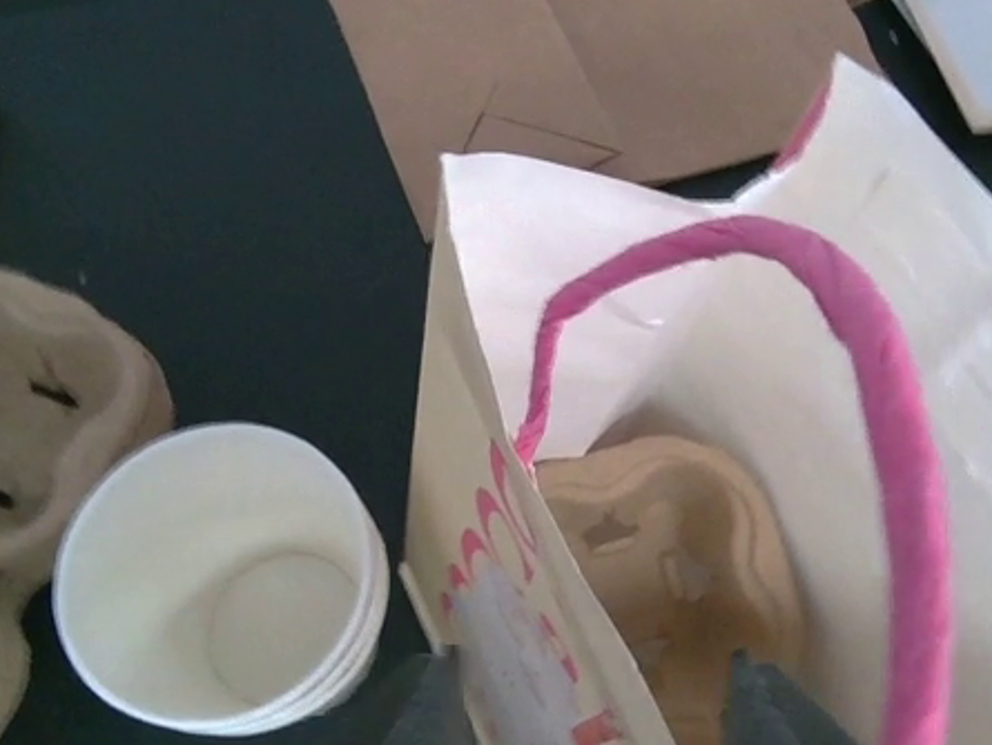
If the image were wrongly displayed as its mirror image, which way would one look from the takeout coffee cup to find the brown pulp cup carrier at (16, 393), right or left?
right
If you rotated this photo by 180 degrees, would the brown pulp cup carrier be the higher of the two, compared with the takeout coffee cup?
no
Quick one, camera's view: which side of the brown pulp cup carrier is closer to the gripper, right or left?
right
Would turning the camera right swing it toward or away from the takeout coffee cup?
away from
